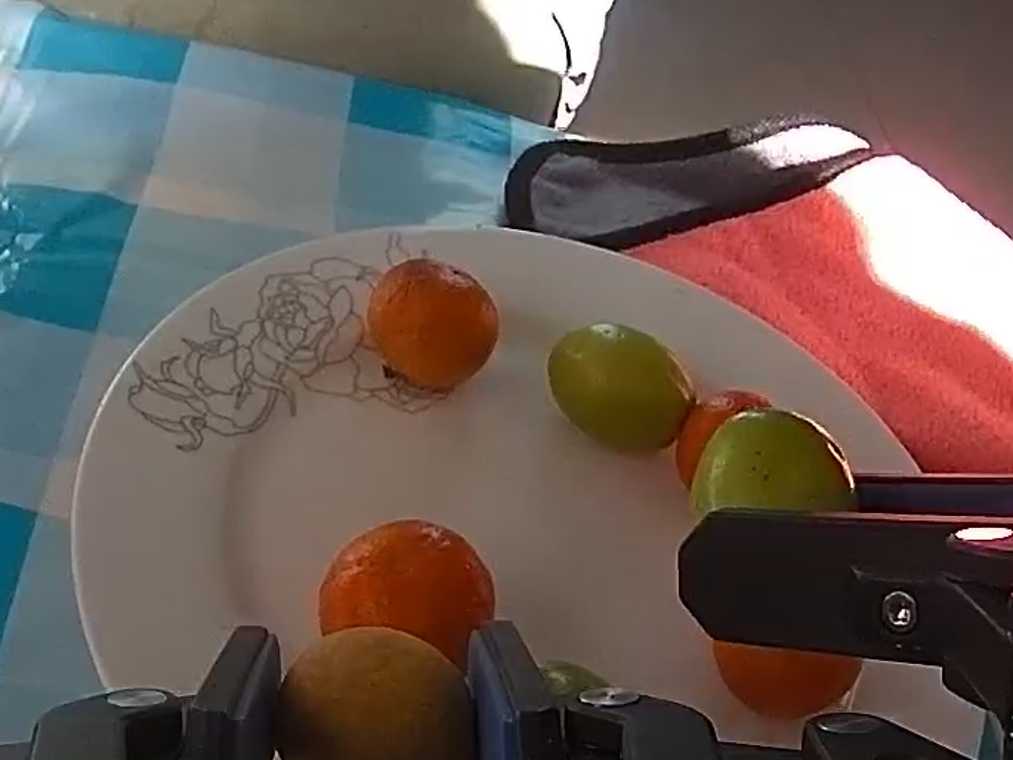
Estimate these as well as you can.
Swinging the camera left or right would put the white plate at (265, 530) farther from the centre of view. Which is it?
right

If the camera fired its flash, would the yellow-brown fruit at (377, 729) catch less of that light than the green fruit at (617, 385)?
no

If the green fruit at (617, 385) tows the yellow-brown fruit at (377, 729) behind it, which way is the pair heading in the image, right or left?
right

Which should a helper touch first if told to work through the objects from left to right in this photo, the yellow-brown fruit at (377, 729) or the green fruit at (617, 385)?
the yellow-brown fruit

When rendering a z-buffer whose values increase with distance from the camera, which has the larger value, the yellow-brown fruit at (377, 729) or the orange at (434, 321)?
the orange

